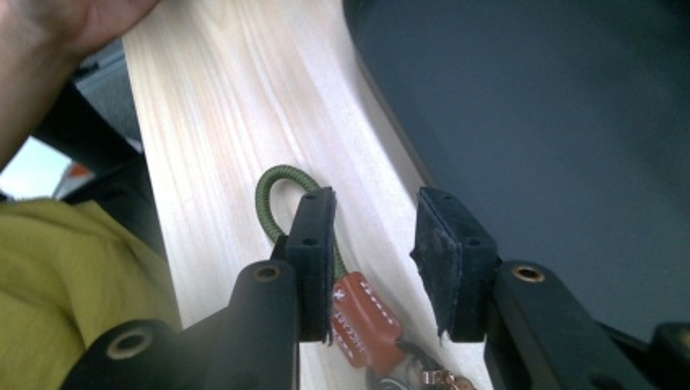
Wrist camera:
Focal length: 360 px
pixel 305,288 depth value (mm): 75
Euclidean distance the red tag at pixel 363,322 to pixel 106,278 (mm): 183
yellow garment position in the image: 74,299
